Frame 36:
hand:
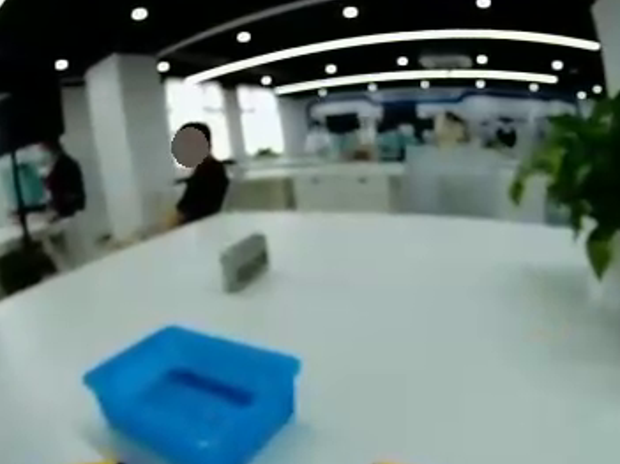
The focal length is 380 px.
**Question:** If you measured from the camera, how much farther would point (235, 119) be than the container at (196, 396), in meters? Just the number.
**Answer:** 5.4

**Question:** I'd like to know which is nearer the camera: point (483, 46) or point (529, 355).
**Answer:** point (529, 355)

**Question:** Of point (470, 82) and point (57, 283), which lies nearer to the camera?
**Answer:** point (57, 283)

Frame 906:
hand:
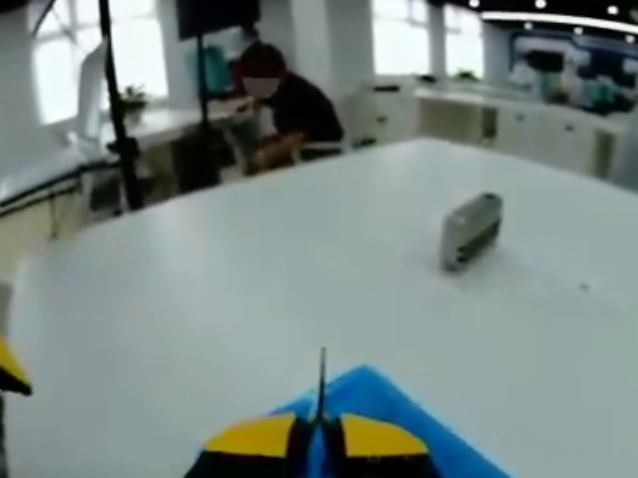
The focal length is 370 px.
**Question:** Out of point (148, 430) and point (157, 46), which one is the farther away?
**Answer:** point (157, 46)

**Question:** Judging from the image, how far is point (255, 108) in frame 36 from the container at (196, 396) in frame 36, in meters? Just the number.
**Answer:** 6.1

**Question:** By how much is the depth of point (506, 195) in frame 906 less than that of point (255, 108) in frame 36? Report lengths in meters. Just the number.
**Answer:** 5.3

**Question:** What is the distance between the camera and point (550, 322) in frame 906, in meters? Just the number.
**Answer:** 0.3

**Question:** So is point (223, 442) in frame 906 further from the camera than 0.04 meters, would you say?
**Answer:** yes

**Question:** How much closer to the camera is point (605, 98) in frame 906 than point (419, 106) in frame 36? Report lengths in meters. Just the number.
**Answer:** 1.7

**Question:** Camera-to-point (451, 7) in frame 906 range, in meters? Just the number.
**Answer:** 4.9

